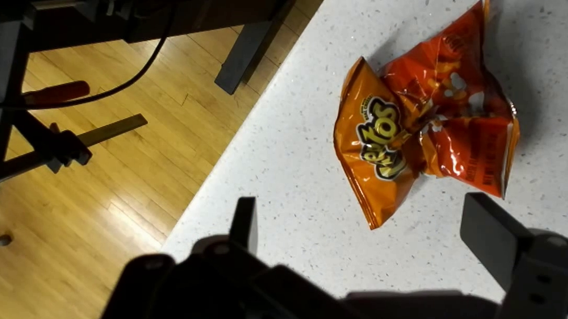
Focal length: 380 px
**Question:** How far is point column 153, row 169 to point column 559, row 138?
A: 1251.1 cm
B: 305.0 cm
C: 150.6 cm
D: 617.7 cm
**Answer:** C: 150.6 cm

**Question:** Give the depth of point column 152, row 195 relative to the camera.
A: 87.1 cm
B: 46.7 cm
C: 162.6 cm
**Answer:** C: 162.6 cm

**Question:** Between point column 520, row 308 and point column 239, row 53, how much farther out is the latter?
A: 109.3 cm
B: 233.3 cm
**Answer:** A: 109.3 cm

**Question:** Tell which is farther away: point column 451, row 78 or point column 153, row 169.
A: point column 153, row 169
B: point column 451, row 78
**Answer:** A: point column 153, row 169

